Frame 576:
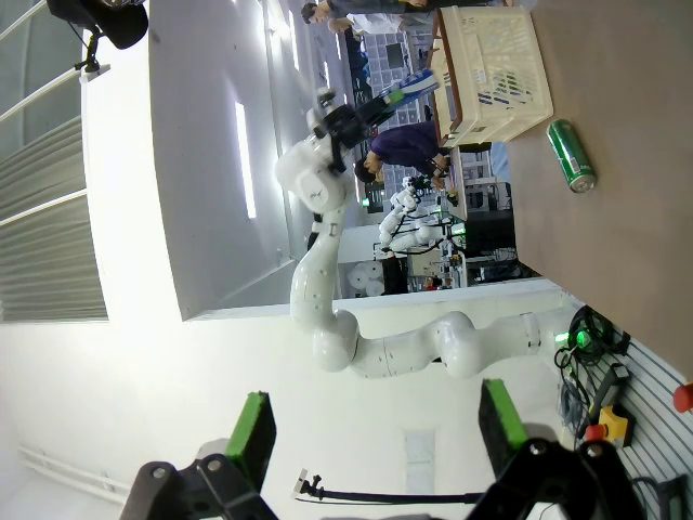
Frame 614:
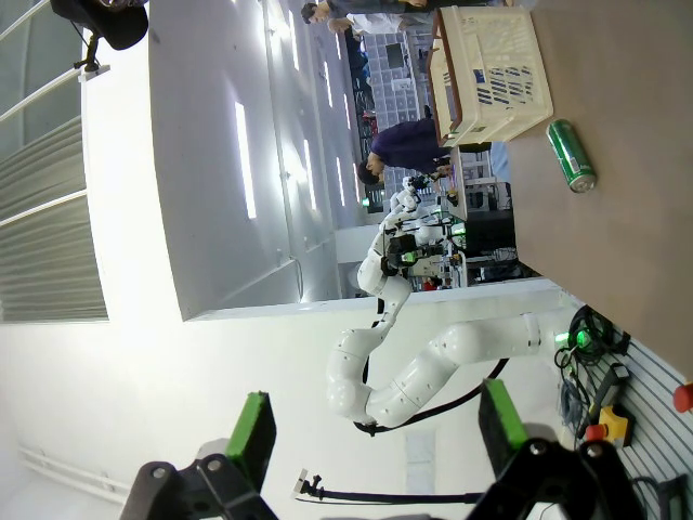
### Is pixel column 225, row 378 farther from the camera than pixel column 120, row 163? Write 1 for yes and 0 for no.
0

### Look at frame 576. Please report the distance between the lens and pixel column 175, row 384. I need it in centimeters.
185 cm.

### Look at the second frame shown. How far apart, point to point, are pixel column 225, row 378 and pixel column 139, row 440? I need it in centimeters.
83 cm.

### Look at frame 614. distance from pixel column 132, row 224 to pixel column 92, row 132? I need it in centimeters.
80 cm.

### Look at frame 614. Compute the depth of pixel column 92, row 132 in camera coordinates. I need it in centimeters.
221 cm.

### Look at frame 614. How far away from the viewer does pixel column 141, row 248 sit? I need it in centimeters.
213 cm.

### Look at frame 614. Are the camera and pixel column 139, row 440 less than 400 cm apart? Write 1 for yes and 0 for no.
1

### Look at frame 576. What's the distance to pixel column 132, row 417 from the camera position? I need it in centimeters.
195 cm.

